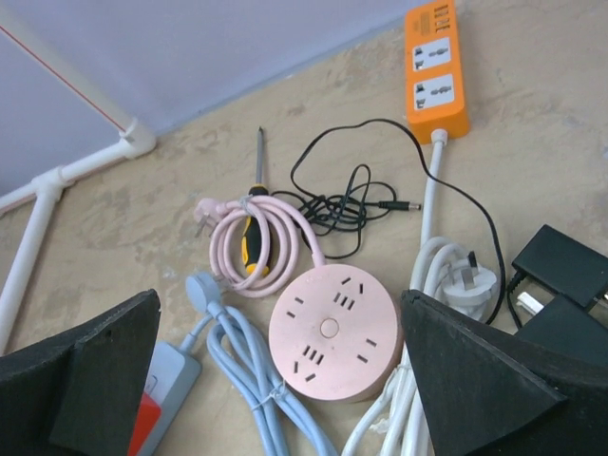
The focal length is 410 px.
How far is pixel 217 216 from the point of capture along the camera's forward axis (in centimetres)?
41.3

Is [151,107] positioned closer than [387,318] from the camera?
No

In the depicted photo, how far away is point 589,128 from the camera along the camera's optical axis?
325 mm

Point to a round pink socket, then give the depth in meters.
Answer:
(334, 330), 0.301 meters

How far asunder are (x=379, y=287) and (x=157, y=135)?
1.441 feet

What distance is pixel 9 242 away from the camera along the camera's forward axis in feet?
2.12

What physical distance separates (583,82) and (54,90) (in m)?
0.61

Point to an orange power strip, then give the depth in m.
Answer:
[436, 71], 0.380 m

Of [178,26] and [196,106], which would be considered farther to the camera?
[196,106]

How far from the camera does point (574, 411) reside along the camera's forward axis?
6.2 cm

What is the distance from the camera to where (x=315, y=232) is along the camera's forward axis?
389 mm

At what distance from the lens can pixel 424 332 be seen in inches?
4.92

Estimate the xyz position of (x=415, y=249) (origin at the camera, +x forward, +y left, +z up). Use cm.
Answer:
(33.8, -9.0, -1.7)

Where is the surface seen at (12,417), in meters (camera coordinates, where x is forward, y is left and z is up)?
(0.064, 0.048, -0.031)

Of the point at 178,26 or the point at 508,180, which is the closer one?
the point at 508,180

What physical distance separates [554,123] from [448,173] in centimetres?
8.8

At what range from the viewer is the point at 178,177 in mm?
527

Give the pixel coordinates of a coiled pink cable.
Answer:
(286, 239)

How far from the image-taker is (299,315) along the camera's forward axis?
1.037 feet

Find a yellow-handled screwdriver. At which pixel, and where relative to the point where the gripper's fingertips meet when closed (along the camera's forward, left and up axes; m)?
(252, 243), offset (0.230, 0.039, 0.014)

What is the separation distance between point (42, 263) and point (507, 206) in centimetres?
59.1
